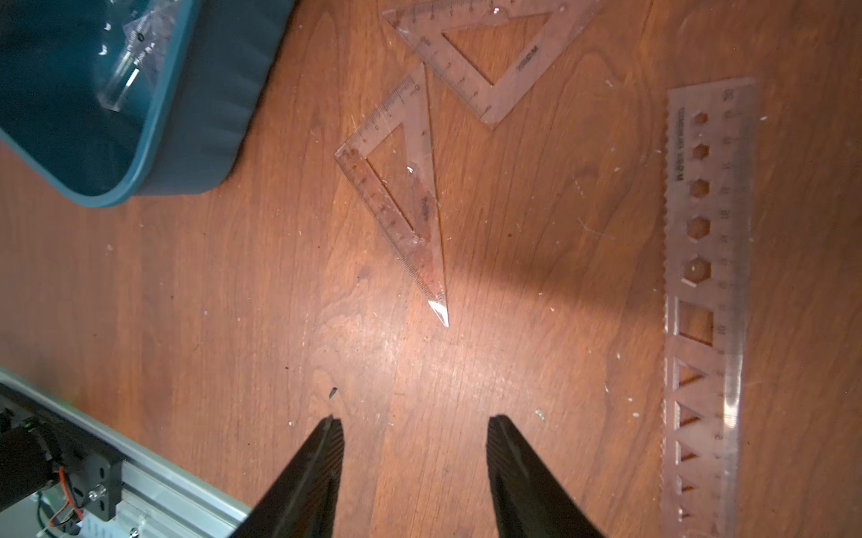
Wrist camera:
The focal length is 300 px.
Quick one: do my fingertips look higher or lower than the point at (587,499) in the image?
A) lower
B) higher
B
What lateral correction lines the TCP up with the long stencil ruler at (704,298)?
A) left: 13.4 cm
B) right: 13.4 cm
B
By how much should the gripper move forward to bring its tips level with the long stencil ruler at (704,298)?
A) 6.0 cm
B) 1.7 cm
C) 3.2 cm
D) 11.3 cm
A
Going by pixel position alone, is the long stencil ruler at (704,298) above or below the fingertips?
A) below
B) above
B
